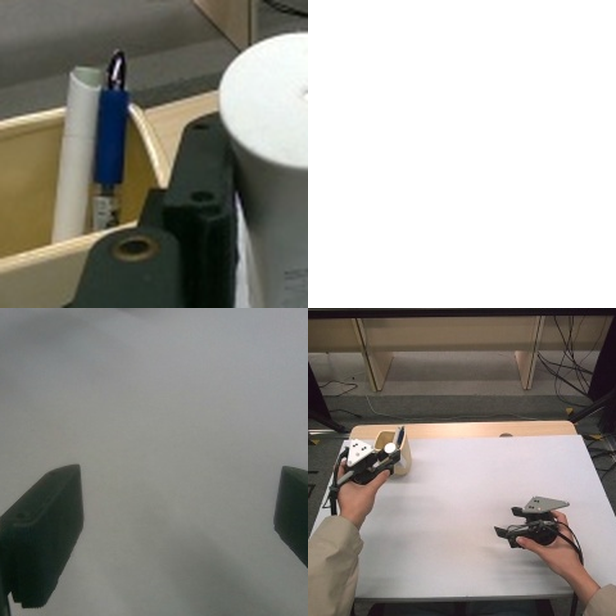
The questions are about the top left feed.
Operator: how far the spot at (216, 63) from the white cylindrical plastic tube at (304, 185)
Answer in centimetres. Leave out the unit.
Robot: 182.8
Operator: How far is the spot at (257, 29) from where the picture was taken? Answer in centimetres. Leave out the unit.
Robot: 190.3
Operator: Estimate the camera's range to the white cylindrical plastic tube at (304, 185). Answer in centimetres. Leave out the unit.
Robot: 8.3
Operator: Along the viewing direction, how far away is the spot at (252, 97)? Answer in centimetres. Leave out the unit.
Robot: 8.8
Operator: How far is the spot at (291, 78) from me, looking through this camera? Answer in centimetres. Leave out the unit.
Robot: 8.8
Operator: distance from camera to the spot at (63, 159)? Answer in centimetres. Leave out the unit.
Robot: 23.8
